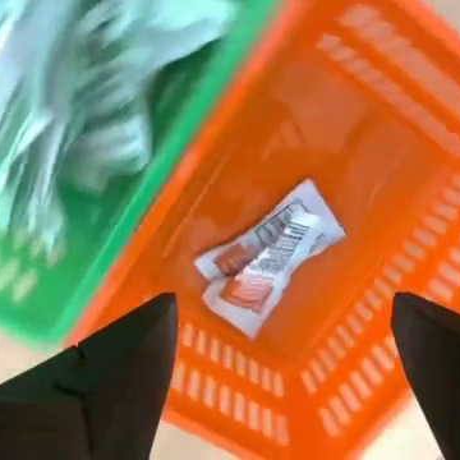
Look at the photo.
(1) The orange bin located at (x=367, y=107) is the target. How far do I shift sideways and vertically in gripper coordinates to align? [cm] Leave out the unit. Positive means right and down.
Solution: 4, -5
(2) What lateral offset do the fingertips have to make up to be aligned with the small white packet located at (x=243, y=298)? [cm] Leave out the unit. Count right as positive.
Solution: -1
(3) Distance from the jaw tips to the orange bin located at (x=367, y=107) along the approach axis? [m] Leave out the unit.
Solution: 0.08
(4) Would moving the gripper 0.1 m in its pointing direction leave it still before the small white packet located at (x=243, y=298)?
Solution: Nope.
